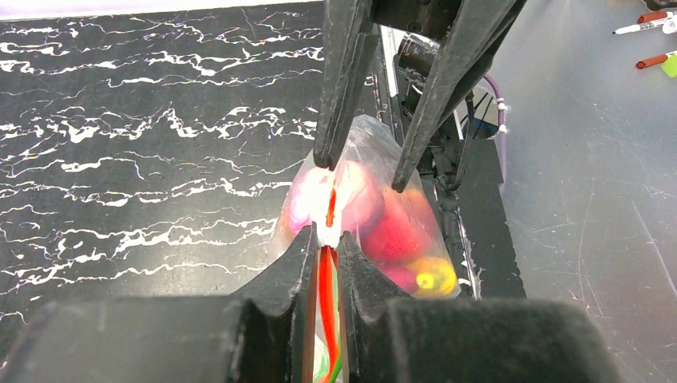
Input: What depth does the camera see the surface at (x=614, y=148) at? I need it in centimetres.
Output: 44.2
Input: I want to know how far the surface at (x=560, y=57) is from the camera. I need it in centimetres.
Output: 50.6
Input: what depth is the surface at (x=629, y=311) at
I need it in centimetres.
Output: 36.2
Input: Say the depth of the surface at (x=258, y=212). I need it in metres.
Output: 0.417
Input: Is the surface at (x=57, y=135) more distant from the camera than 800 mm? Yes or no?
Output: No
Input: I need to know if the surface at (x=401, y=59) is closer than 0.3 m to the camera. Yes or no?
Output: No
